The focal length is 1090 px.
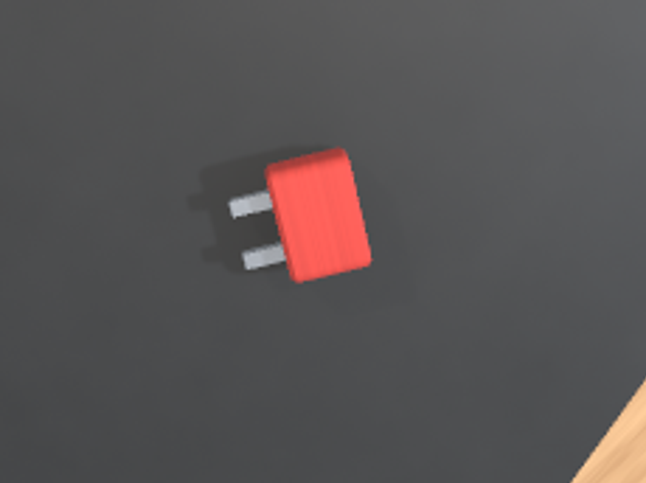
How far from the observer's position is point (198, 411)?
454 millimetres

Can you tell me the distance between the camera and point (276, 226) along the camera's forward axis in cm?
43.0

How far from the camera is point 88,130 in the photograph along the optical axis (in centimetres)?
41.0

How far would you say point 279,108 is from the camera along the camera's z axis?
41.4 cm

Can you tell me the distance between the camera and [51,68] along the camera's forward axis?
400mm

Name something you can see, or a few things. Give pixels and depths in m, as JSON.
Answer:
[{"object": "plug", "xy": [310, 217], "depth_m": 0.410}]

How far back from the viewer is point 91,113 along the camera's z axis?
16.04 inches

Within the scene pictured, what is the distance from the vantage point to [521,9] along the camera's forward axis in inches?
16.14

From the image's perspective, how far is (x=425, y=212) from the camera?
17.08 inches
